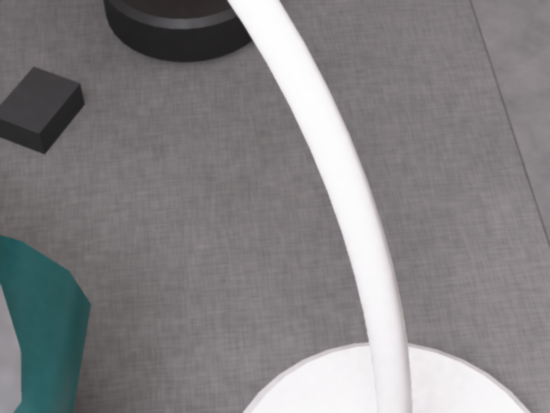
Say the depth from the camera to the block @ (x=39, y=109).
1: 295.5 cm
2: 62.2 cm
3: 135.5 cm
2
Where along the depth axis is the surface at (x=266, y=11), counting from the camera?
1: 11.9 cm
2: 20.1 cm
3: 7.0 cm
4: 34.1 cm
4
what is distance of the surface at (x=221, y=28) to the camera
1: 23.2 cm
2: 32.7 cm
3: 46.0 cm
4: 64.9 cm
4
